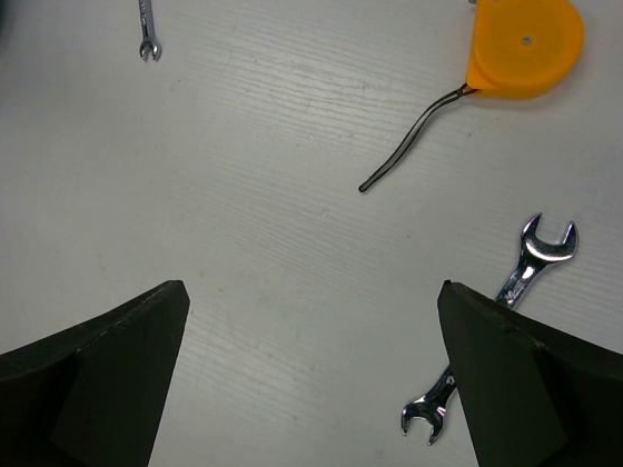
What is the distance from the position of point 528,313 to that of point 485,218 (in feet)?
0.187

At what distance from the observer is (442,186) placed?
0.257 metres

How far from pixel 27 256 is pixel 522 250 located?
34.9 centimetres

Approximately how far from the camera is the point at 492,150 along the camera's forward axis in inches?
9.87

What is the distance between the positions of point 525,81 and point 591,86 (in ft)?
0.137

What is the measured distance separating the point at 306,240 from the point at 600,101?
0.600 ft

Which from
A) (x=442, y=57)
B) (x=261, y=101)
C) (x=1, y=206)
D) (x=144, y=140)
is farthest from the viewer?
(x=1, y=206)

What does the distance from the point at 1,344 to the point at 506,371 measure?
1.233 ft

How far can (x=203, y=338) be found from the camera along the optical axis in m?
0.292

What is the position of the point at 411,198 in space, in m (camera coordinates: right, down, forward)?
(0.059, -0.021, 0.261)

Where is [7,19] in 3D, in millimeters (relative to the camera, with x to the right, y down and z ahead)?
(-250, -176, 353)

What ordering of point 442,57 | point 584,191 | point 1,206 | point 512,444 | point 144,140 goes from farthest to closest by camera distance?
point 1,206 → point 144,140 → point 442,57 → point 584,191 → point 512,444

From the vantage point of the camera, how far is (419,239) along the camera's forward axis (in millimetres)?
259

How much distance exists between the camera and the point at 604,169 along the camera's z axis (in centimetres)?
23.5

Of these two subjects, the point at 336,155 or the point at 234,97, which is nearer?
the point at 336,155

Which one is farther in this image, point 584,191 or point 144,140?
point 144,140

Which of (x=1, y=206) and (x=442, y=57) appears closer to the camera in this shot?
(x=442, y=57)

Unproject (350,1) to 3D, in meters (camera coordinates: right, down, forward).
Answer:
(0.025, -0.148, 0.278)

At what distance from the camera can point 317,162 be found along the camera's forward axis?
0.278 metres

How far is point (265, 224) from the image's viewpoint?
11.20 inches

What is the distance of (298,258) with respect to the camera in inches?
10.92

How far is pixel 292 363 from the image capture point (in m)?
0.275

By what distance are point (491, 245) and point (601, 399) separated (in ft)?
0.639
